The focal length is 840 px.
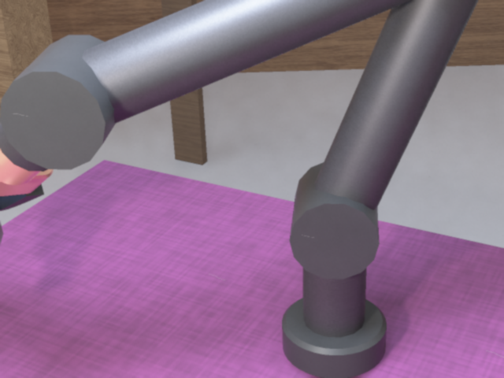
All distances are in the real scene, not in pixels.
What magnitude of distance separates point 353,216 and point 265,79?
325.6 cm

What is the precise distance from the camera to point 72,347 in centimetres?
83.5

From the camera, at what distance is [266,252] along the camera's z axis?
980 millimetres

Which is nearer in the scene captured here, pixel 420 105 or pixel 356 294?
pixel 420 105

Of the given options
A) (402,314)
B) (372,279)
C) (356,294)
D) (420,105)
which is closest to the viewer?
(420,105)

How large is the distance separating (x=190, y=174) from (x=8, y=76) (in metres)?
0.743

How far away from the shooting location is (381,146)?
2.244ft

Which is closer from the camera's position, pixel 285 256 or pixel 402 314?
pixel 402 314

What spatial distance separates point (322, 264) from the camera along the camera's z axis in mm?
728

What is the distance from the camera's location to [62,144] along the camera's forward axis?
598mm

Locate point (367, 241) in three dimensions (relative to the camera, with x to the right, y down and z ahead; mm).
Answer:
(98, 44, 712)

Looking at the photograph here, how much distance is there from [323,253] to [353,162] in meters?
0.085

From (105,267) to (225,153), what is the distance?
2.252 meters

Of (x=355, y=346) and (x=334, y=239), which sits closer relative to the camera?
(x=334, y=239)

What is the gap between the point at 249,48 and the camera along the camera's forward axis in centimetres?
60.6

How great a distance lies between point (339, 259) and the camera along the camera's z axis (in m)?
0.724

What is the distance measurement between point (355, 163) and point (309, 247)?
0.084 m

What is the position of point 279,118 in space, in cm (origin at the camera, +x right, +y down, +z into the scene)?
(11.3, -29.3, 349.2)

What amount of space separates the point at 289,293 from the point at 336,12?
0.382 m

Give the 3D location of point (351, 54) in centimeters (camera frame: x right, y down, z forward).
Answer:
(46.8, -63.1, 395.5)

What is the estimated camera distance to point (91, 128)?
590mm

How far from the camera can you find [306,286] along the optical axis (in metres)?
0.772

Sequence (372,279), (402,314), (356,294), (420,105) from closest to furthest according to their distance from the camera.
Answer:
(420,105)
(356,294)
(402,314)
(372,279)
